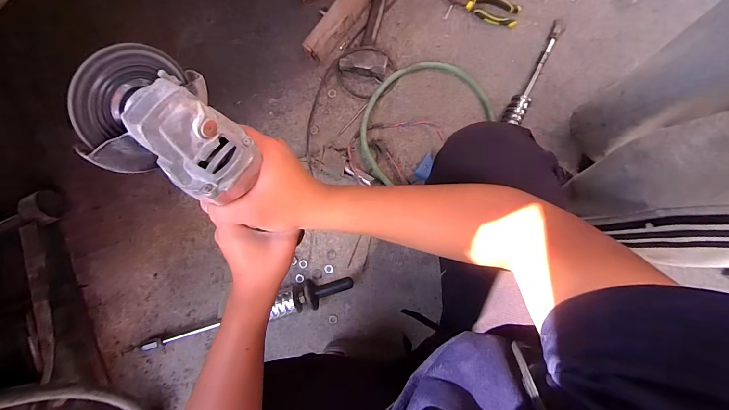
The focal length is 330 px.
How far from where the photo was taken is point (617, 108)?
1.991ft

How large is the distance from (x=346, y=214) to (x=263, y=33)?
0.721 m

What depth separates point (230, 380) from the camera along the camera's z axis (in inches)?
14.63

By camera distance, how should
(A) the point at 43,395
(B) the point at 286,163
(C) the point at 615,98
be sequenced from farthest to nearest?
(C) the point at 615,98, (A) the point at 43,395, (B) the point at 286,163

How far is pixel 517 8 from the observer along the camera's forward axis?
815 mm

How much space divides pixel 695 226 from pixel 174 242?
98.2 centimetres

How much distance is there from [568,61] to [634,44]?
0.552 ft

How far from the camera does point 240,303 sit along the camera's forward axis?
381 millimetres

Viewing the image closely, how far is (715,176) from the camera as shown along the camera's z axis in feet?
0.984

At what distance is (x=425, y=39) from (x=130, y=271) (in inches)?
37.65

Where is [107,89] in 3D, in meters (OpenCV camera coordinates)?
(-0.192, -0.086, 0.244)

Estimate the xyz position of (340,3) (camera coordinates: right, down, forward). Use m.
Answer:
(-0.057, -0.488, 0.795)

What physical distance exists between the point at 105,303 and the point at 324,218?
2.685ft

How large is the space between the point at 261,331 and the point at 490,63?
0.802m

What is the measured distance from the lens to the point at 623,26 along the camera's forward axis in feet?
2.687

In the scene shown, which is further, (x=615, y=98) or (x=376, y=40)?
(x=376, y=40)

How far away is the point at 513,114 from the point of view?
0.771m

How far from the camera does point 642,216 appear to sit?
0.399m

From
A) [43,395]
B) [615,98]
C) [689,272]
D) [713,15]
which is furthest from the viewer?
[689,272]

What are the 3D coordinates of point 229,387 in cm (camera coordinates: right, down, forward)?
(-15.3, 20.7, 37.0)

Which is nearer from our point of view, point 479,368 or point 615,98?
point 479,368

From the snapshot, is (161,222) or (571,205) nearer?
(571,205)

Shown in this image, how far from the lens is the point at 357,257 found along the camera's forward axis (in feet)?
2.653
